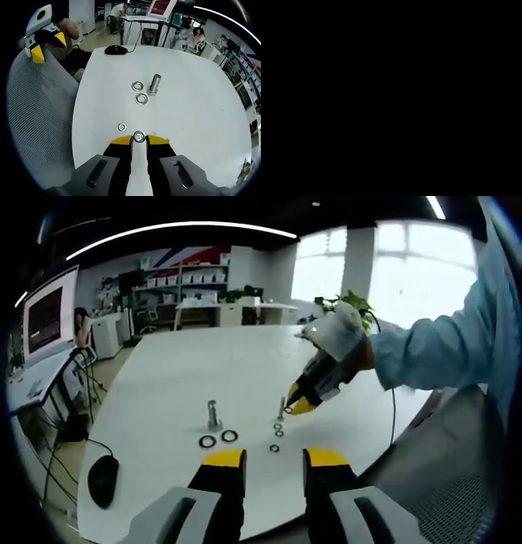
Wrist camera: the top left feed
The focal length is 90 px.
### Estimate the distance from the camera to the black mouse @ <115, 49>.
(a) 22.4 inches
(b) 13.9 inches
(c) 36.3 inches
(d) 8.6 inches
b

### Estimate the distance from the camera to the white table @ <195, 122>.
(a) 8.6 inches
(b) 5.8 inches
a

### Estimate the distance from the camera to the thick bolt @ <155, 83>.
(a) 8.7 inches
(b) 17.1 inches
a

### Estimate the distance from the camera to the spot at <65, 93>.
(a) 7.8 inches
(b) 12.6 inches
a

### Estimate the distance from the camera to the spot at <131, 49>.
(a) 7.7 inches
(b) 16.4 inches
b

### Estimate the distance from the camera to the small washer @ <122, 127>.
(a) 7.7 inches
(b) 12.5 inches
a

